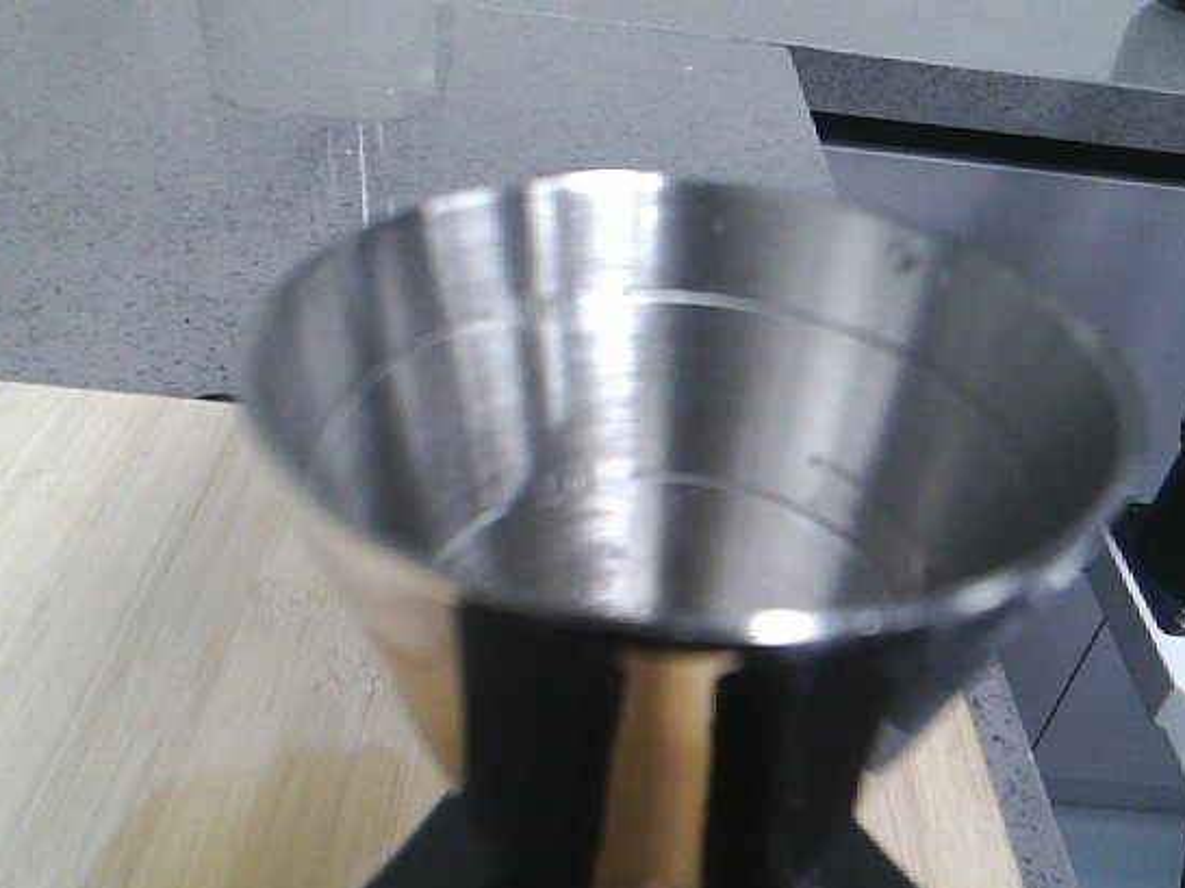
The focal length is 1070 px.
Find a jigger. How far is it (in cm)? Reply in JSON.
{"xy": [680, 476], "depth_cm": 12.1}
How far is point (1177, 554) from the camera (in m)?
0.433
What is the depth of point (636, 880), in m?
0.069
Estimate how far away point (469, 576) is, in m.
0.114
